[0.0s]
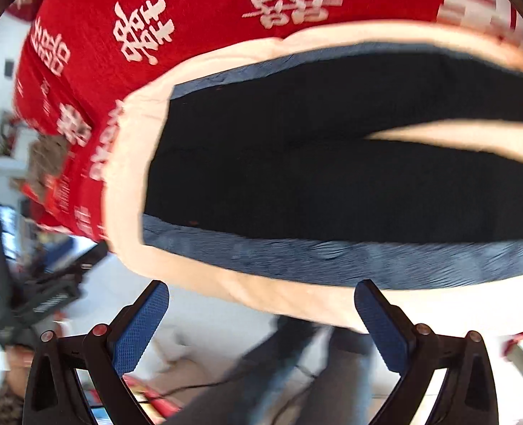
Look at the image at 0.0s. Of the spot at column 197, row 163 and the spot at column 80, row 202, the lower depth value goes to the spot at column 197, row 163.
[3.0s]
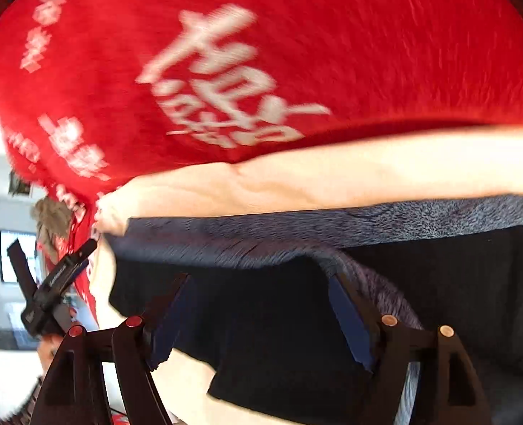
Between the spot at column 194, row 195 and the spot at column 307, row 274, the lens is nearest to the spot at column 307, row 274.
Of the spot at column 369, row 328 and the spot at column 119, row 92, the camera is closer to the spot at column 369, row 328.
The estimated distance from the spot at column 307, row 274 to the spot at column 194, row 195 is 21 cm.
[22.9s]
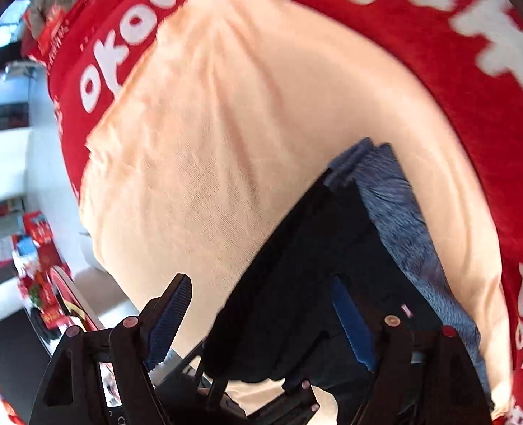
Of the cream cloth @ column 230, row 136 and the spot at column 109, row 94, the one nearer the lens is the cream cloth @ column 230, row 136.
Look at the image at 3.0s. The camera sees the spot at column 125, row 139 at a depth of 24 cm.
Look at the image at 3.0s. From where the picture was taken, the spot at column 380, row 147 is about 16 cm away.
